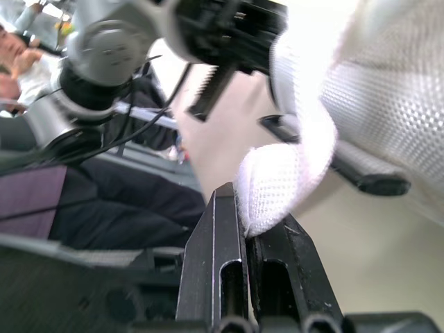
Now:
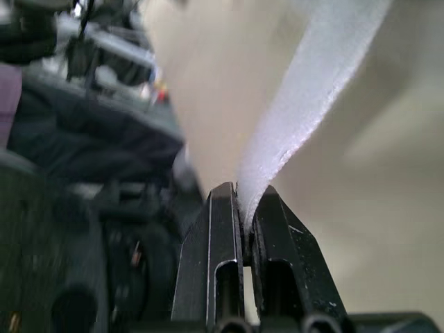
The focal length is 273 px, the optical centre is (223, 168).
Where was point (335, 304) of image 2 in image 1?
on the gripper
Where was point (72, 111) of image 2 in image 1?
[109, 181]
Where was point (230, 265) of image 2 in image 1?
on the gripper
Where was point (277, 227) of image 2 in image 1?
on the gripper
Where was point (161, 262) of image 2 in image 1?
out of view
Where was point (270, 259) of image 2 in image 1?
on the gripper
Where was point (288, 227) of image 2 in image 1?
on the gripper
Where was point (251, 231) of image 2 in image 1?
on the gripper
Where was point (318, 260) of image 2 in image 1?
on the gripper
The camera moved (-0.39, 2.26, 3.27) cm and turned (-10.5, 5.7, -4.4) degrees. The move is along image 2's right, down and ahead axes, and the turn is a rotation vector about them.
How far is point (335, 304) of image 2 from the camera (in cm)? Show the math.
In image 1: it moves with the camera, so can't triangulate
Depth by eye ~ 5.5 cm
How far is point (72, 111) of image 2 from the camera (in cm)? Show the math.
In image 1: (109, 181)
Lens distortion: small
Without the rotation = (109, 181) rotated by (10.5, -5.7, 4.4) degrees = (75, 120)
Shift in y = 120 - 111 = 9 px, too small to triangulate
Depth by eye ~ 82.1 cm
